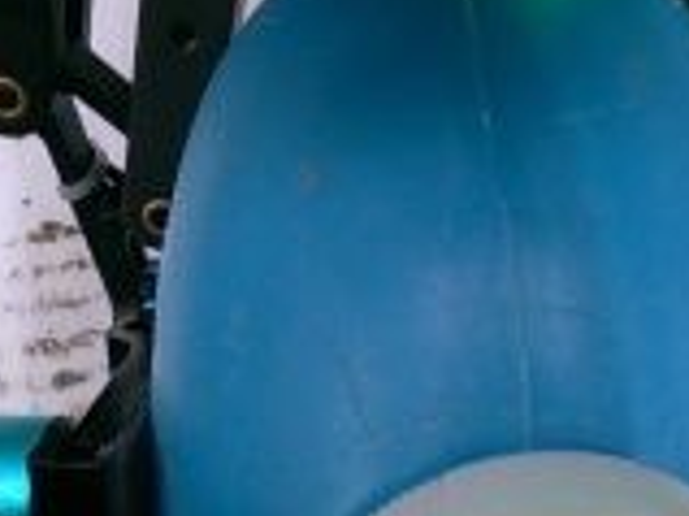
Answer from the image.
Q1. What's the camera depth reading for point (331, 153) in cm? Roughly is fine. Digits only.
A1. 8

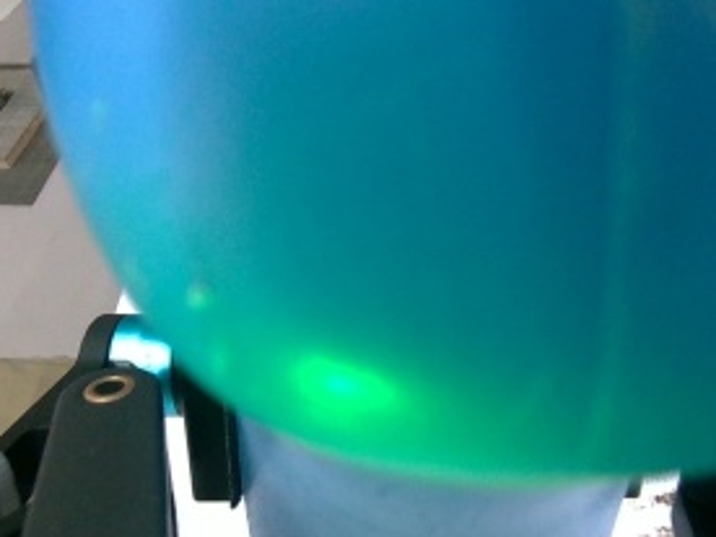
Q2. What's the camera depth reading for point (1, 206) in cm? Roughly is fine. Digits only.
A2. 128

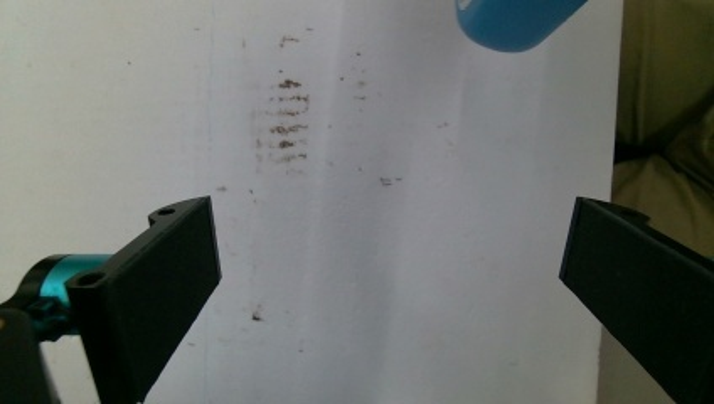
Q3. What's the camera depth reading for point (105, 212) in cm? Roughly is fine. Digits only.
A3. 29

